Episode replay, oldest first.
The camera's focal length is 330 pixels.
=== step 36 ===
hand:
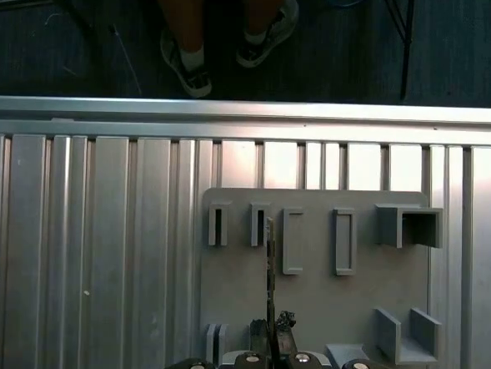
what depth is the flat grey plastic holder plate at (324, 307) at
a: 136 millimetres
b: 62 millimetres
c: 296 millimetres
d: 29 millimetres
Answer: c
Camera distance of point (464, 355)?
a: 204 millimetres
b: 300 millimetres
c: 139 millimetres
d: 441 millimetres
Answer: b
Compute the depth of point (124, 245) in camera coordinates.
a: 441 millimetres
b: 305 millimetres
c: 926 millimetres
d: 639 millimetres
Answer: b
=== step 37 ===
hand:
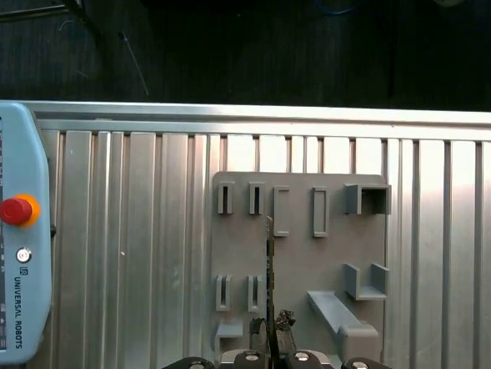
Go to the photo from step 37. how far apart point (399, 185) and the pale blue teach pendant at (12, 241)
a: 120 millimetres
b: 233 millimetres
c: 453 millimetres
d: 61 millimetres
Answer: c
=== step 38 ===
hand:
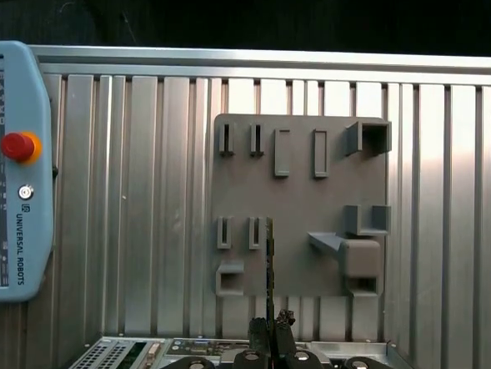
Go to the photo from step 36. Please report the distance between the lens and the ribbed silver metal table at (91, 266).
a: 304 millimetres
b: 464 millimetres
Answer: a
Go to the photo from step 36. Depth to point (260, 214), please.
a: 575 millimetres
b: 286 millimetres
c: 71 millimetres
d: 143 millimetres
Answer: b
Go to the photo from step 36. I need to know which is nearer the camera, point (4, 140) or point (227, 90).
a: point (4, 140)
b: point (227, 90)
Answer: a
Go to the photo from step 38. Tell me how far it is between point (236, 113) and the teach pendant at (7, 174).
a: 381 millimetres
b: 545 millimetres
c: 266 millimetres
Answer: c
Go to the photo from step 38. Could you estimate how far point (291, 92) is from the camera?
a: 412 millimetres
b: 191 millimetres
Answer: a
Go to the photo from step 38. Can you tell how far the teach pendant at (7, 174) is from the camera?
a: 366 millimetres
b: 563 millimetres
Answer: a
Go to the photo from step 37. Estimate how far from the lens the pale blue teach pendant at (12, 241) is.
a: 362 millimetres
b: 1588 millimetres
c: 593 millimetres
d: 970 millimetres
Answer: a
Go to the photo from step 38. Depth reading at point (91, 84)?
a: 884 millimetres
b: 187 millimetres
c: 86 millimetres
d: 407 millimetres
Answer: d
